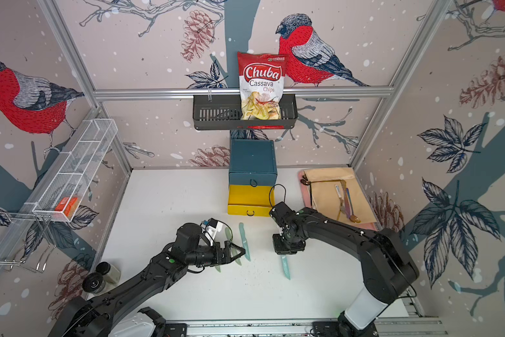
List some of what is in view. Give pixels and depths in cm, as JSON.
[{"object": "black capped jar", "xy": [104, 268], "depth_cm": 79.1}, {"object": "aluminium frame post", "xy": [85, 77], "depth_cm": 87.9}, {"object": "teal drawer cabinet", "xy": [254, 162], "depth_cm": 94.5}, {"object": "black wire basket", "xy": [212, 111], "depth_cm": 95.8}, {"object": "horizontal aluminium bar", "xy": [97, 90], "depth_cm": 94.4}, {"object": "red packet in rack", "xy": [66, 205], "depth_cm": 64.9}]
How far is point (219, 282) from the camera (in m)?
0.867
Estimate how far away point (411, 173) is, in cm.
88.3
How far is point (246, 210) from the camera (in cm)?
93.1
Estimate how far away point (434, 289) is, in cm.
79.6
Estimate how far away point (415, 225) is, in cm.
87.5
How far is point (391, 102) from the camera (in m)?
0.971
